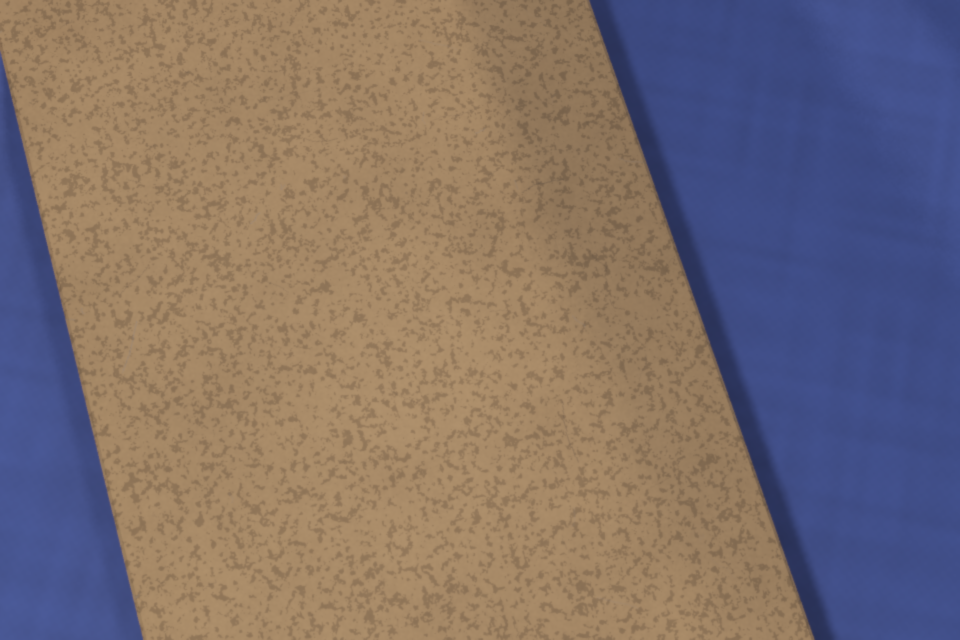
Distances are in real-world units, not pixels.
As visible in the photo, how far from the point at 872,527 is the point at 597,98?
4.44 inches

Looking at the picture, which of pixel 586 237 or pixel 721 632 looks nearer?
pixel 721 632

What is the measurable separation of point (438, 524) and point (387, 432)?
0.022 metres

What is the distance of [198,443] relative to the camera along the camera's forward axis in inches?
12.91

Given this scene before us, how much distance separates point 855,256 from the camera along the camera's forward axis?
1.213ft

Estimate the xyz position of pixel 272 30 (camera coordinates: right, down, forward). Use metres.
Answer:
(-0.046, -0.064, 0.354)

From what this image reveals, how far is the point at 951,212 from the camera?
1.226 ft

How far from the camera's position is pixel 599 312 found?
0.339m

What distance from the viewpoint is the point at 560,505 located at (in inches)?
12.90

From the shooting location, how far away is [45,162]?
13.52 inches

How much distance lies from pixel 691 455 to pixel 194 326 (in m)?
0.107

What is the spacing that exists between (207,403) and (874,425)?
148 millimetres

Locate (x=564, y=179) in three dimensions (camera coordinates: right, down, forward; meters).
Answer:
(0.018, -0.031, 0.348)

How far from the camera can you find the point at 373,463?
32.8cm

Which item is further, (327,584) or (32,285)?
(32,285)

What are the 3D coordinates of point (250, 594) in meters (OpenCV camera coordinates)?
(-0.046, 0.055, 0.320)

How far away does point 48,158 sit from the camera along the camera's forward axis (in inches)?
13.53

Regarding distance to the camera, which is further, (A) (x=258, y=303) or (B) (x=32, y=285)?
(B) (x=32, y=285)

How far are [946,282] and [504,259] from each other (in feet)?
0.349

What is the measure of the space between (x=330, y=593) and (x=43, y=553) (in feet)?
0.222

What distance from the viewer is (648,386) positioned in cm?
33.5
